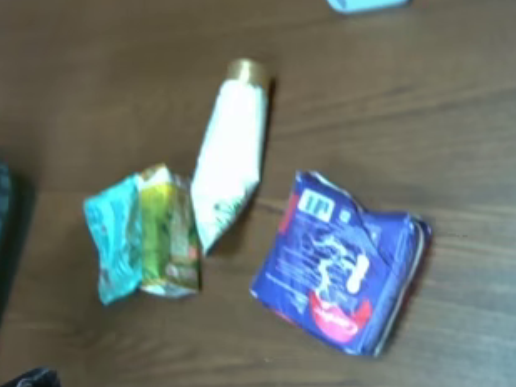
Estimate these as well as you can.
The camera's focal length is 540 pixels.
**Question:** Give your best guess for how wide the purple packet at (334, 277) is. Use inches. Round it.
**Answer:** About 5 in.

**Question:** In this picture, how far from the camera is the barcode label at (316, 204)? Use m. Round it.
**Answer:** It's 0.48 m away.

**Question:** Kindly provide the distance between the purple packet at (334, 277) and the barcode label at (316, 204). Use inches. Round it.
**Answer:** Around 3 in.

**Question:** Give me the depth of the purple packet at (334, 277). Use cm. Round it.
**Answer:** Roughly 45 cm.

